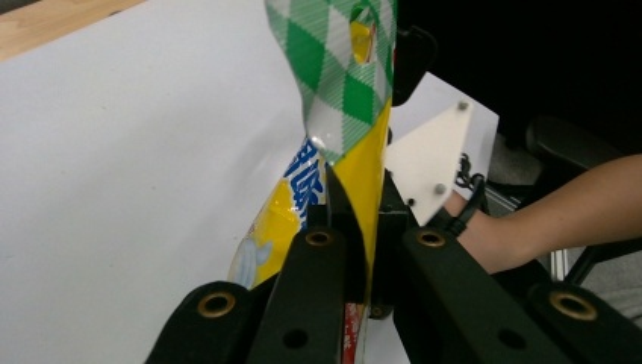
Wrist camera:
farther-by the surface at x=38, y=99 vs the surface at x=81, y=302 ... 7.4 cm.
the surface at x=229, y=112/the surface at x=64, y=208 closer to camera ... The surface at x=64, y=208.
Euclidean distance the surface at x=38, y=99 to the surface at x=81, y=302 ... 20.2 cm.
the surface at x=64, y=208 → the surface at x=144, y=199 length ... 5.8 cm.
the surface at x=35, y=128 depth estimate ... 29.0 cm.
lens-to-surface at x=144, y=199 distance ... 28.6 cm.
